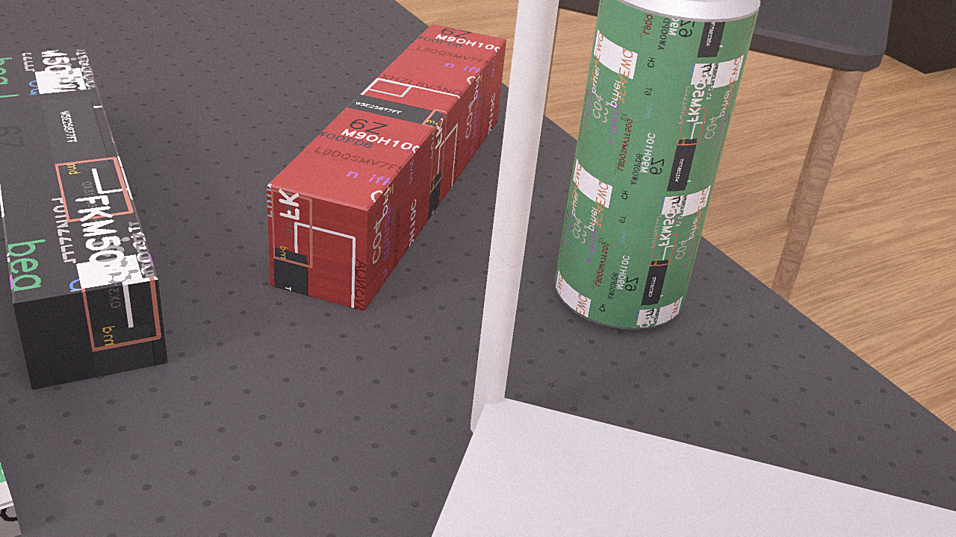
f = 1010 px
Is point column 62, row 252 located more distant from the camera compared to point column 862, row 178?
No
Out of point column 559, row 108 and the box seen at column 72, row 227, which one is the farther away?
point column 559, row 108
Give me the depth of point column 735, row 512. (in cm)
30.4
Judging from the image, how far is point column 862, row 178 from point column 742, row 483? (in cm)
172.6
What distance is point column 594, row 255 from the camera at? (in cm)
37.9
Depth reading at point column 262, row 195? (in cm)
45.6
